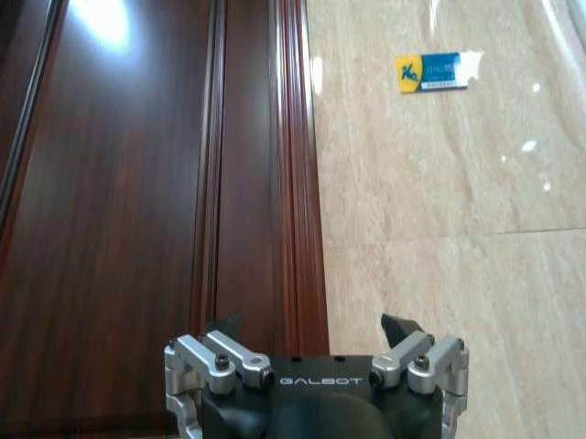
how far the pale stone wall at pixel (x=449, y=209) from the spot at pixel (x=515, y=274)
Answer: Straight line: 11.0cm.
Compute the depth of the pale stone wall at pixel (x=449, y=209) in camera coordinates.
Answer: Close to 45.4cm.
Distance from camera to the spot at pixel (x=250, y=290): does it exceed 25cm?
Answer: yes
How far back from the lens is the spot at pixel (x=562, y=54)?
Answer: It's 53.2cm away.
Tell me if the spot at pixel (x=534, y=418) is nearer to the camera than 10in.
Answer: no
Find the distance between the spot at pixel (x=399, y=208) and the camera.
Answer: Estimated at 46.0cm.
